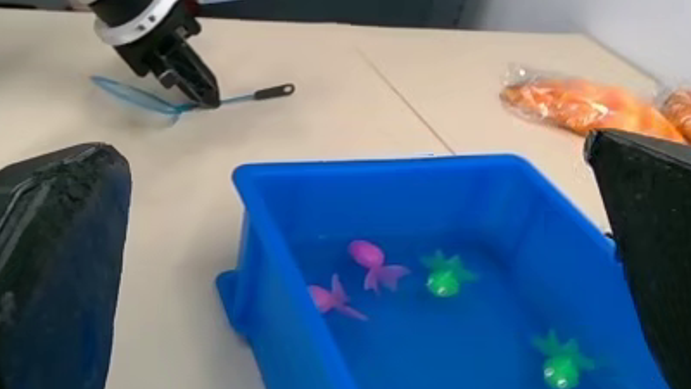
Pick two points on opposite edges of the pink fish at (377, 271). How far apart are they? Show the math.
Physical size ≈ 3.4 cm
Edge pixels: (349, 250), (396, 286)
Size in the image = √((396 - 349)² + (286 - 250)²) = 59 px
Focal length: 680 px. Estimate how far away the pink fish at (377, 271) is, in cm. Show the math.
Distance from the camera = focal length · physical size / size in the image = 680 · 3.4 / 59 = 39.2 cm
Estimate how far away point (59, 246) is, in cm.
7.0
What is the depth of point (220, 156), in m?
0.492
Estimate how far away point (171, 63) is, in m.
0.513
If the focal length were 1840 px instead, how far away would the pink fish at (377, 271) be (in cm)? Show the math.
Distance from the camera = focal length · physical size / size in the image = 1840 · 3.4 / 59 = 106.0 cm
